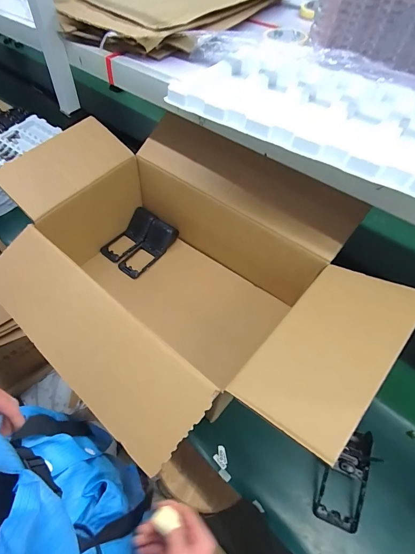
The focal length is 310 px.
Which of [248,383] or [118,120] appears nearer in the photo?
[248,383]

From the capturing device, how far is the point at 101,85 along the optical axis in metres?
1.528

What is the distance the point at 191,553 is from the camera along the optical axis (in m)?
0.353

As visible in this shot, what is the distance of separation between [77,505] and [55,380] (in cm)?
86.5

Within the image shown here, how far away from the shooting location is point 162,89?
0.609 meters

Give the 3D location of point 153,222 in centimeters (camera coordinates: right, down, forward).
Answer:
(-16.0, -14.9, 85.0)

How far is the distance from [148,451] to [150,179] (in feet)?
2.038

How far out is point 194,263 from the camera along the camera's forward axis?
0.832 meters

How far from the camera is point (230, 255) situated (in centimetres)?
80.9

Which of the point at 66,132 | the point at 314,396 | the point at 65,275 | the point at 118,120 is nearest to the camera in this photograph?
the point at 314,396

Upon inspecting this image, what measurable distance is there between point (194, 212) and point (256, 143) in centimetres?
30.9

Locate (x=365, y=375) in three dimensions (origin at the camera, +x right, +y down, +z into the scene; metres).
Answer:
(0.201, 0.132, 0.429)

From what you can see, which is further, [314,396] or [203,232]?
[203,232]

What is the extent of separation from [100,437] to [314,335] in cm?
43.8

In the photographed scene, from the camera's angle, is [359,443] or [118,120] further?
[118,120]

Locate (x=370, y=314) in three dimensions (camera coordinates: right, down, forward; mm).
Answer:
(235, 58, 488)

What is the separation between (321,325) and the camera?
494 millimetres

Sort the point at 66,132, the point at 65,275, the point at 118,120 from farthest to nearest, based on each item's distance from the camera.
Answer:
the point at 118,120 > the point at 66,132 > the point at 65,275

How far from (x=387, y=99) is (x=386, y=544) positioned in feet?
2.527

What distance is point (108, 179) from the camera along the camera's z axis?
72.4 centimetres

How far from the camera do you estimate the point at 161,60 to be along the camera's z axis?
2.135 ft

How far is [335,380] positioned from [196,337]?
1.091ft

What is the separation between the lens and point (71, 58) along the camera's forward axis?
2.395ft
